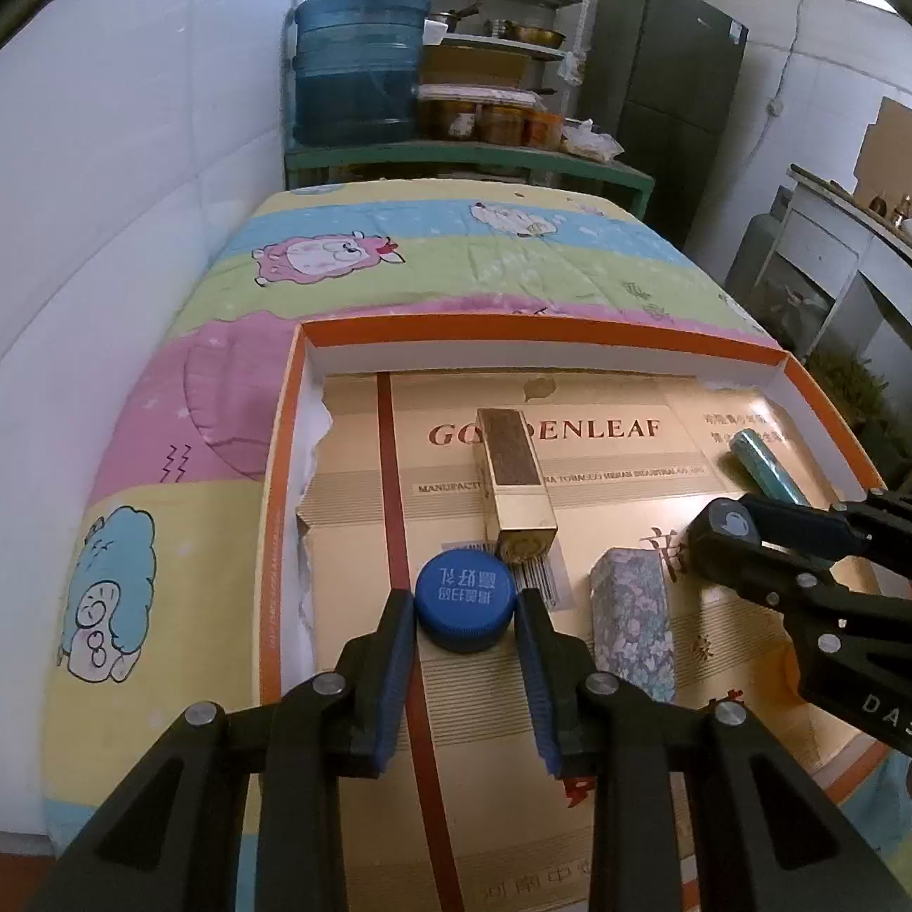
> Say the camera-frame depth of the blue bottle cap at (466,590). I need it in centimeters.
roughly 11.9 cm
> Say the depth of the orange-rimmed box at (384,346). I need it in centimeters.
roughly 18.6 cm
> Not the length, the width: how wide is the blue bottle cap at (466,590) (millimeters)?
roughly 28 mm
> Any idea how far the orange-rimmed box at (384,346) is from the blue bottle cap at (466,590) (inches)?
roughly 4.7 in
